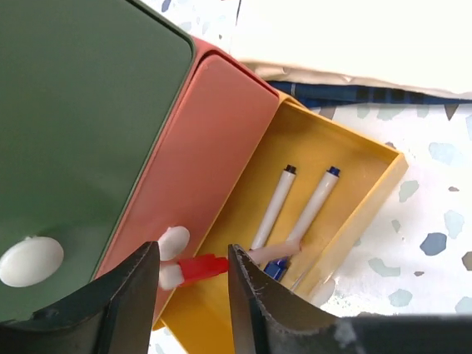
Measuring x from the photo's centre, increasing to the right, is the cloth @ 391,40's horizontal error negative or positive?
Positive
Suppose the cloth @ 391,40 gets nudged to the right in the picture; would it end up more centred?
No
